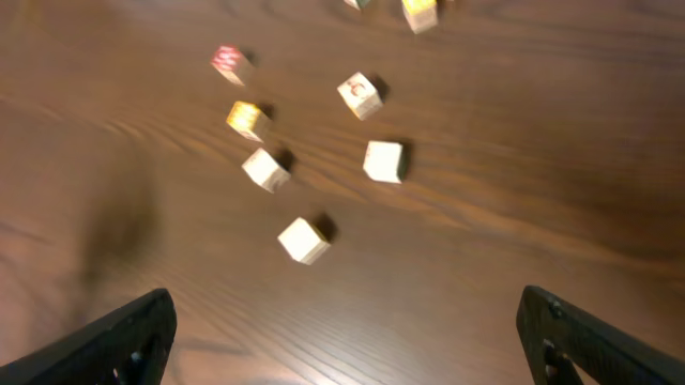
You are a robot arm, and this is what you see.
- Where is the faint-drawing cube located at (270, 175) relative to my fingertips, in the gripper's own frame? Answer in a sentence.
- Go 75 millimeters left, 68 millimeters down and 272 millimeters forward.
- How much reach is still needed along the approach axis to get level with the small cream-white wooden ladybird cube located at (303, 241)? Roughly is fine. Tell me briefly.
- About 210 millimeters.
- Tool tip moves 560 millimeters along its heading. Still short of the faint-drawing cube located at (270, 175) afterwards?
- no
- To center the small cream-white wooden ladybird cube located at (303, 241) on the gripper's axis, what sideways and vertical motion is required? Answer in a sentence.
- Go 36 millimeters left and 110 millimeters down.
